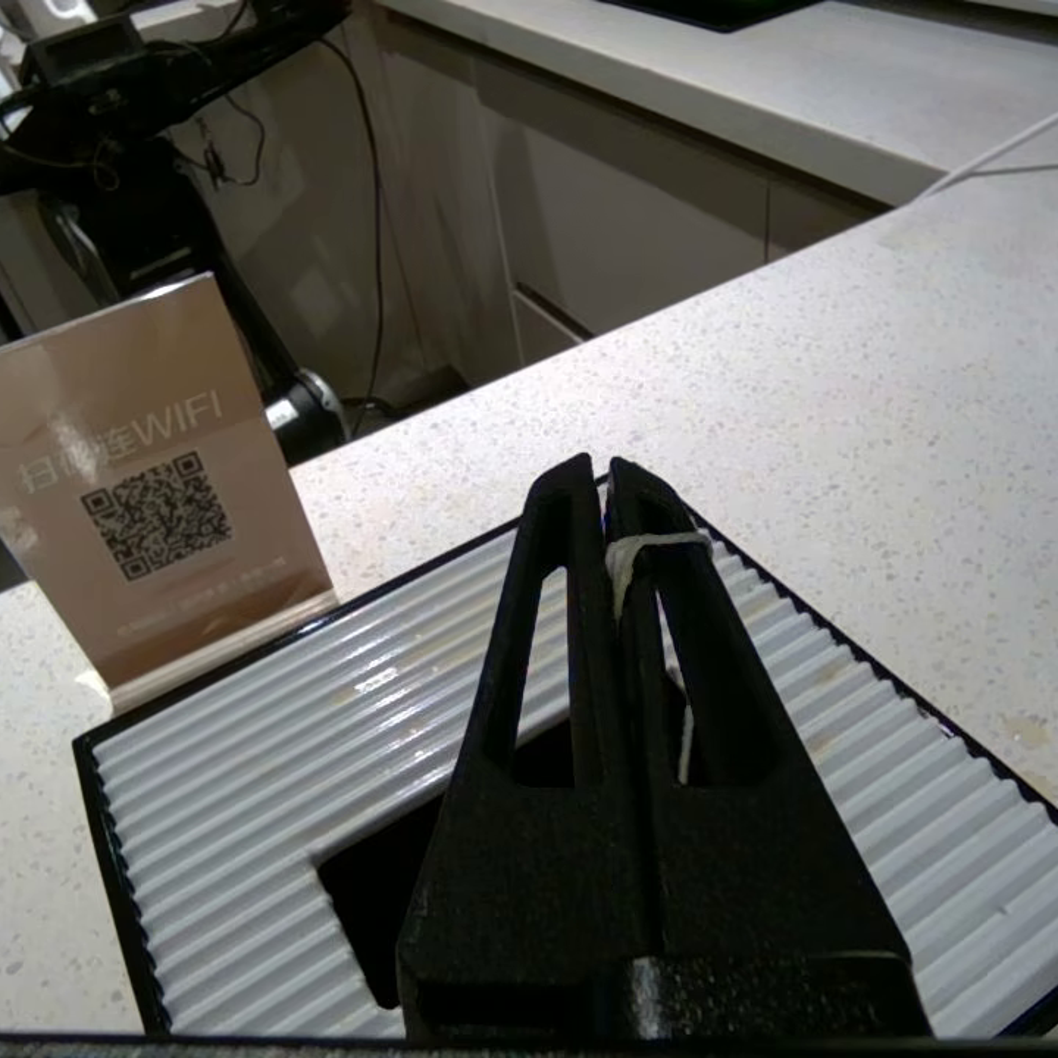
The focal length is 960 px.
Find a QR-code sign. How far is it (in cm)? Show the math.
Position in the image: (160, 519)
Edge pixels: (103, 540), (215, 492)
Size in pixels = √((215 - 103)² + (540 - 492)²) = 122 px
Real size ≈ 4.4 cm
Distance = focal length · real size / size in pixels = 960 · 4.4 / 122 = 34.6 cm
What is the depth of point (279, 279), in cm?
164.1
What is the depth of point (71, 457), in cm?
33.3
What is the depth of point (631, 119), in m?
0.982
